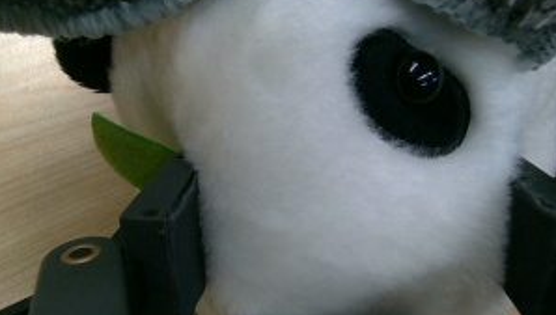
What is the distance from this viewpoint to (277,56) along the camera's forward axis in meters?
0.077

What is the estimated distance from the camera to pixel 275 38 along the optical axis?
0.250 feet

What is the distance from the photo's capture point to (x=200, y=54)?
3.32 inches

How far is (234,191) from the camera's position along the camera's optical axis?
0.284 feet

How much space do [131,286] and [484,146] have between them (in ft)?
0.239

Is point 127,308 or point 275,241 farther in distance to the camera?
point 275,241

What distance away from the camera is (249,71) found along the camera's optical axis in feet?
0.261

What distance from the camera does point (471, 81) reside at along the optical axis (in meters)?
0.080

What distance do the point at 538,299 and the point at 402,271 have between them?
0.081 ft

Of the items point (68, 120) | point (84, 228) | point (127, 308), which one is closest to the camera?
point (127, 308)

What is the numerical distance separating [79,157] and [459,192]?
13.0 centimetres

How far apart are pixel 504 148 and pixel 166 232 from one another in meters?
0.067

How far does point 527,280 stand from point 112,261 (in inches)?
2.83

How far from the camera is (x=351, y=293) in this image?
0.083m

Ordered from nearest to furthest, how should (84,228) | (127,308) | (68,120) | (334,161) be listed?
(127,308), (334,161), (84,228), (68,120)

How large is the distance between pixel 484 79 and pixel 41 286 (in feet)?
0.282

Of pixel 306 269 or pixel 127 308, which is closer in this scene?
pixel 127 308

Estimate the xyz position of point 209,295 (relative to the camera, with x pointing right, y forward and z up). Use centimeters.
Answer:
(-1.6, 9.8, -3.3)

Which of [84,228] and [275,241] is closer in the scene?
[275,241]

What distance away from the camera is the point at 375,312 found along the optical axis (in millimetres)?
85

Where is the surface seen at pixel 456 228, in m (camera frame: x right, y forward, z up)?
(0.038, 0.083, -0.015)

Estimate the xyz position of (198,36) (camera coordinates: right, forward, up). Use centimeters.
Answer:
(-1.6, 8.3, 2.4)

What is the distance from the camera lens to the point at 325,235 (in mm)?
81
